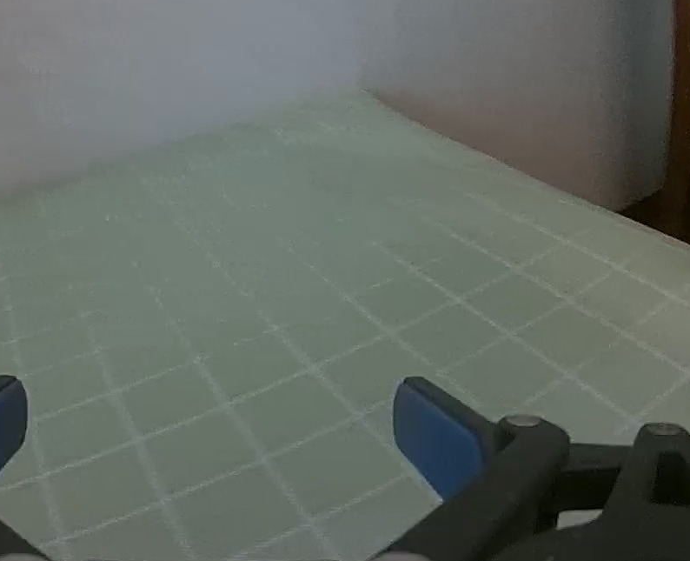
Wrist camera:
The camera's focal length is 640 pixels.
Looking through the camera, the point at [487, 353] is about 24.6 cm away.
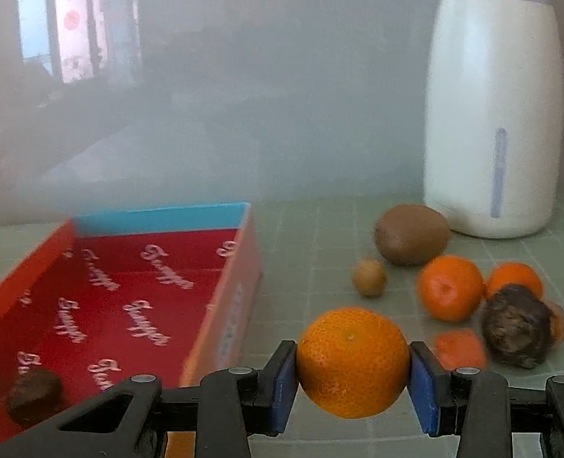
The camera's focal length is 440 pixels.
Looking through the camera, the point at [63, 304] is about 32.7 cm away.
